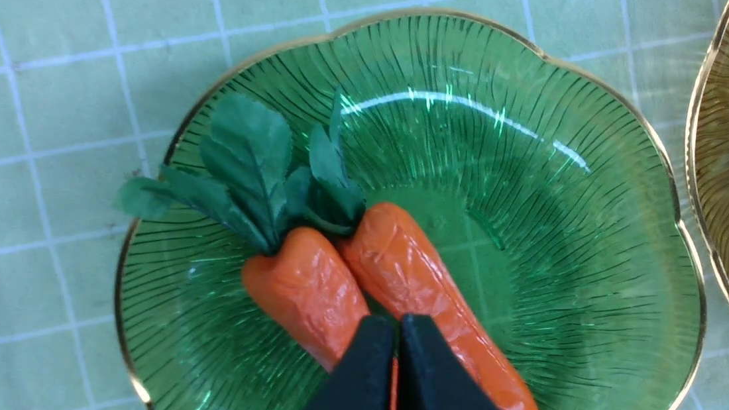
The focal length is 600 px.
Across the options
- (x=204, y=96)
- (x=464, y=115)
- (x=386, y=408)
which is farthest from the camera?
(x=464, y=115)

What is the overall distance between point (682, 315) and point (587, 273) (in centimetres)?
4.4

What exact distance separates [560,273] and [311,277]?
0.416ft

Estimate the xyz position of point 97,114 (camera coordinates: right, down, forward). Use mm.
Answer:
(-119, -40, 273)

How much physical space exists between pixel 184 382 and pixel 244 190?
92mm

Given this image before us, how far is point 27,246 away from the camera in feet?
0.898

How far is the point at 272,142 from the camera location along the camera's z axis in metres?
0.225

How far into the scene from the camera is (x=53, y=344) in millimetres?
277

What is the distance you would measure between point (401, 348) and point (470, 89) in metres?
0.177

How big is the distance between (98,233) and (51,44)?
8.6 centimetres

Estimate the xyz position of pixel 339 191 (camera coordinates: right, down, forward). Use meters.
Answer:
(-0.010, -0.005, 0.245)

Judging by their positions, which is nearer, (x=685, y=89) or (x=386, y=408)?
(x=386, y=408)

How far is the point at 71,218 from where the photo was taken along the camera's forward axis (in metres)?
0.274

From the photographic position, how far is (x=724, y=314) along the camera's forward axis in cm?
29.5

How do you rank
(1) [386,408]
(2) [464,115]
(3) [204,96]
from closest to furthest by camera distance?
(1) [386,408] < (3) [204,96] < (2) [464,115]

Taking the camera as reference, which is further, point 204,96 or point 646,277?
point 646,277

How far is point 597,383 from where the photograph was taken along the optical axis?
0.283m

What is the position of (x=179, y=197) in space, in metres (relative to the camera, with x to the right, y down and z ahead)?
(-0.072, -0.003, 0.236)

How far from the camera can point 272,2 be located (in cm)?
27.8

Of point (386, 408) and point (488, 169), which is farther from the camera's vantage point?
point (488, 169)

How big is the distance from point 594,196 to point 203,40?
0.634ft

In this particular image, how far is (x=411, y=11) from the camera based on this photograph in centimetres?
23.7

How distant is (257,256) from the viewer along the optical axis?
248 mm
